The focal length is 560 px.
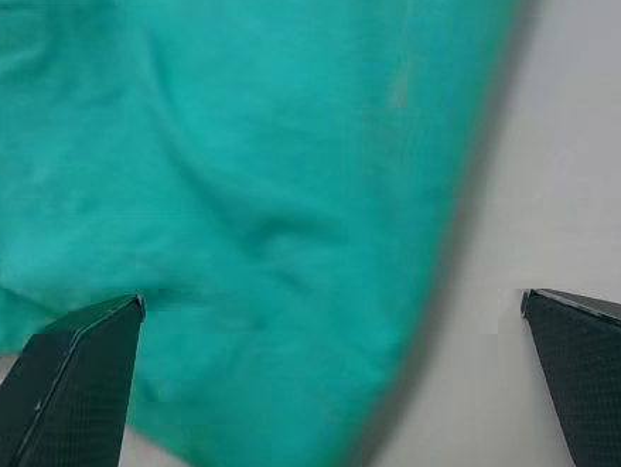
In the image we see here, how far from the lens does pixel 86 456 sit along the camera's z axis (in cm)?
7.0

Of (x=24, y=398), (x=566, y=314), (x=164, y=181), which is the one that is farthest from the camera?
(x=164, y=181)

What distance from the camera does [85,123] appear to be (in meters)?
0.13

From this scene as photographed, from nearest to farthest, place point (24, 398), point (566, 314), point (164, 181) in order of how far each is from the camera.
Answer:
1. point (24, 398)
2. point (566, 314)
3. point (164, 181)

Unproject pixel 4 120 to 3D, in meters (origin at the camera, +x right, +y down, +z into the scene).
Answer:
(-0.077, -0.028, 0.136)

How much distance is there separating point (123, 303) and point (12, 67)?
83mm

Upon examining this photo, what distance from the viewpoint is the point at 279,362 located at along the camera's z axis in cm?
10.0

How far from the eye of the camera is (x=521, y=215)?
0.11 m

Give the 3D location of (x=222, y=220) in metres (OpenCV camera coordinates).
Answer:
(-0.018, -0.003, 0.115)

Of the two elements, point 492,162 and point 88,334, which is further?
point 492,162

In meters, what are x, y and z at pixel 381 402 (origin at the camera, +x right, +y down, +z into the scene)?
(0.013, 0.031, 0.102)

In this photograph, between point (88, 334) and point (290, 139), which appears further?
point (290, 139)

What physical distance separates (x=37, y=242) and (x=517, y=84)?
111 mm

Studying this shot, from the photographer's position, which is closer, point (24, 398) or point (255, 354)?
point (24, 398)

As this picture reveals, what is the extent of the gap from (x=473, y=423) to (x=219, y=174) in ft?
0.23

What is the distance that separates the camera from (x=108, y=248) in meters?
0.12

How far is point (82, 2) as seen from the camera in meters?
0.14

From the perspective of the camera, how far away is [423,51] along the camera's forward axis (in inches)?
4.31

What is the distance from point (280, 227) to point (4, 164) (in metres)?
0.08

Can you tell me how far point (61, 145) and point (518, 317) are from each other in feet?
0.36

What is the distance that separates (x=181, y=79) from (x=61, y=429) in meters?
0.09

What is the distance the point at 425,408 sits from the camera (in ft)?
0.34

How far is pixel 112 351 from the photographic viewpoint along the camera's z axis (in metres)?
0.08
